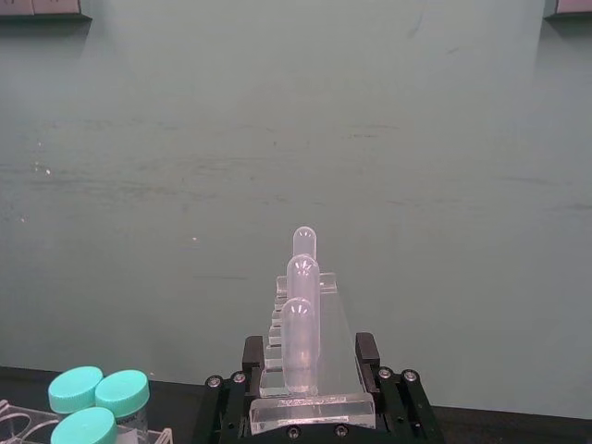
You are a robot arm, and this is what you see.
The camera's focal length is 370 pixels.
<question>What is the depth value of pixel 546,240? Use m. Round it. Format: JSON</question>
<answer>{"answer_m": 0.69}</answer>
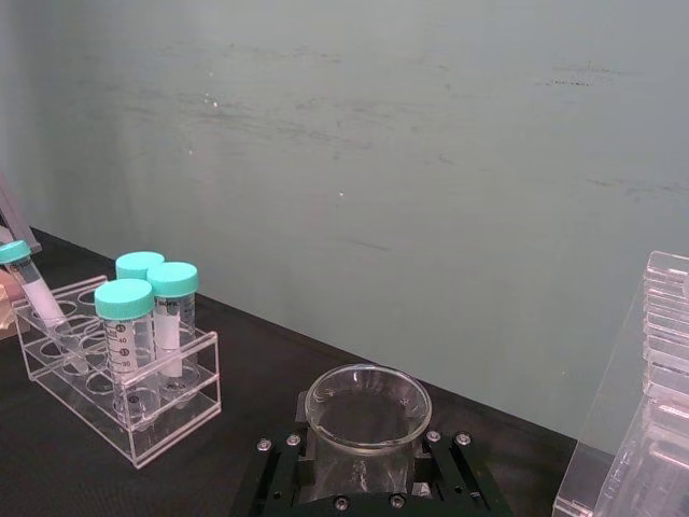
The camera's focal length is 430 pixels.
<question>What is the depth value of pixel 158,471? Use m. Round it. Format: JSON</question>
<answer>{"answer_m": 0.29}</answer>
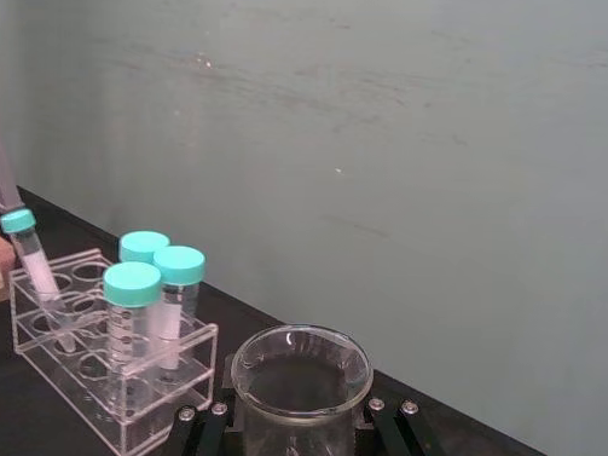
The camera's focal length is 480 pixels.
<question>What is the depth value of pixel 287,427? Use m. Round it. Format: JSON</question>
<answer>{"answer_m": 0.13}</answer>
